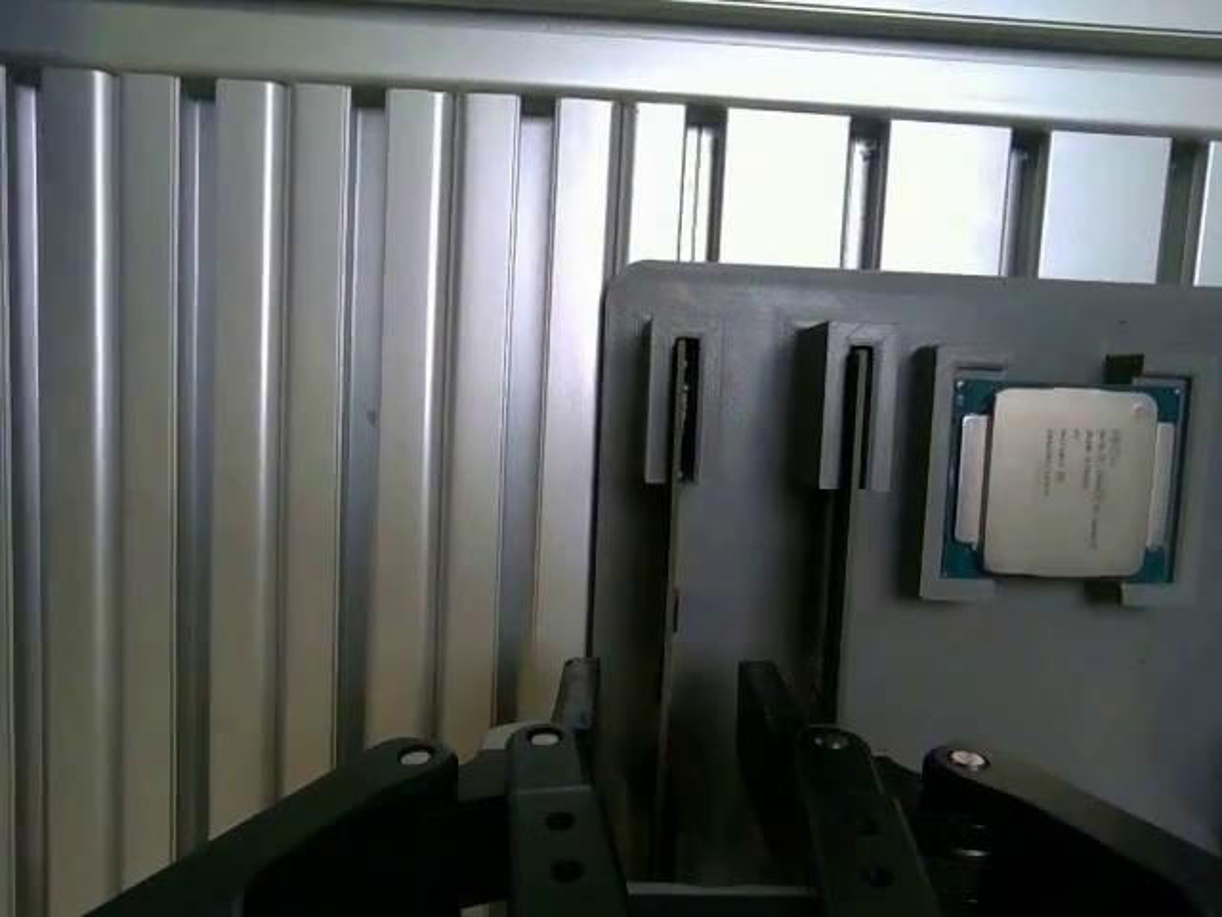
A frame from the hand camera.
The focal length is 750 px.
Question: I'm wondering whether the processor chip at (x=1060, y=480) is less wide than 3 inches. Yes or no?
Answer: Yes

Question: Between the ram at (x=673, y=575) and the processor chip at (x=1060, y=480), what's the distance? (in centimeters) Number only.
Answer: 8.8

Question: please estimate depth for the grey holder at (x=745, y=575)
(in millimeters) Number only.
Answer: 180

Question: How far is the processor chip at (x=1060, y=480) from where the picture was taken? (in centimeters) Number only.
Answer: 16.5

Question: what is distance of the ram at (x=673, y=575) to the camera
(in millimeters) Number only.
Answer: 170

